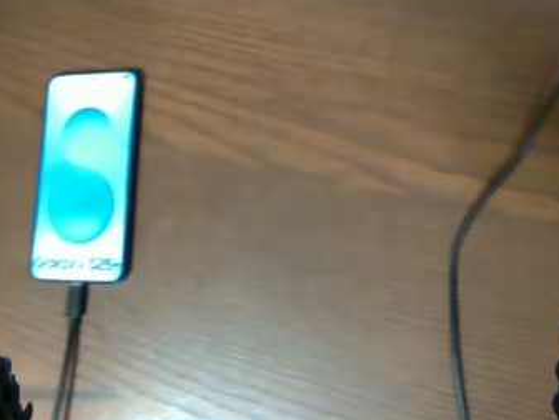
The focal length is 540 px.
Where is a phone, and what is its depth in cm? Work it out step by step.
Position in the image: (87, 179)
Opposite edges: (78, 280), (95, 73)
Apparent size = √((95 − 78)² + (280 − 73)²) = 208 px
Physical size ≈ 15.5 cm
Depth = focal length × physical size ÷ apparent size = 540 × 15.5 ÷ 208 = 40.2 cm
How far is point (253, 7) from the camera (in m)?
0.403
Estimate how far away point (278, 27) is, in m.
0.398
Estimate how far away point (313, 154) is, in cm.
37.9
